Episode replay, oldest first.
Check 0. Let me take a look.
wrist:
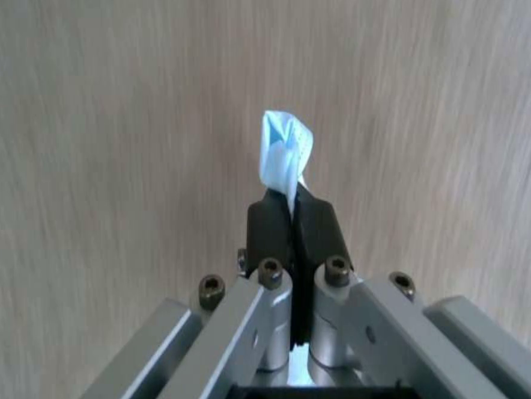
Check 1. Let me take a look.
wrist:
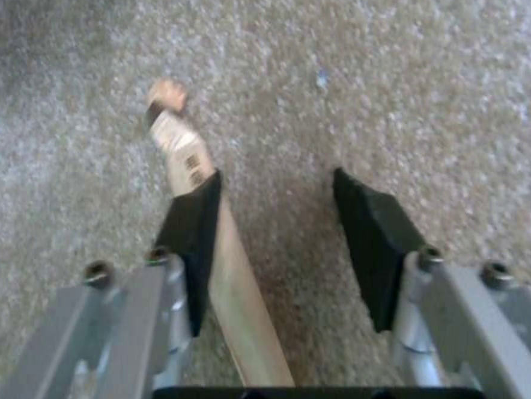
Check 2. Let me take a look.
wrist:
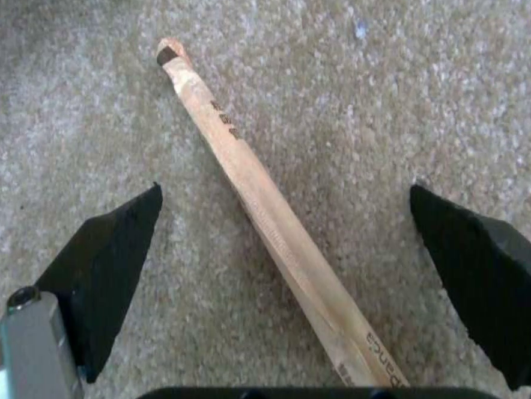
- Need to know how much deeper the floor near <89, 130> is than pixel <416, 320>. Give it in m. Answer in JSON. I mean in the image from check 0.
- {"value_m": 0.106}
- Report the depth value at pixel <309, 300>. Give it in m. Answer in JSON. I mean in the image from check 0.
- {"value_m": 0.103}
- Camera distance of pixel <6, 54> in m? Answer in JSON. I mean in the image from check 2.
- {"value_m": 0.174}
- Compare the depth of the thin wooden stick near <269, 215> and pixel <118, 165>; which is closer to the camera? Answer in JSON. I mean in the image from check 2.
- {"value": "thin wooden stick near <269, 215>"}
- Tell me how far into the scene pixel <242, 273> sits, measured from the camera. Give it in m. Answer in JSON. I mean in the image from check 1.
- {"value_m": 0.120}
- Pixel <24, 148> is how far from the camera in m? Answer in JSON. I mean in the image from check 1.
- {"value_m": 0.163}
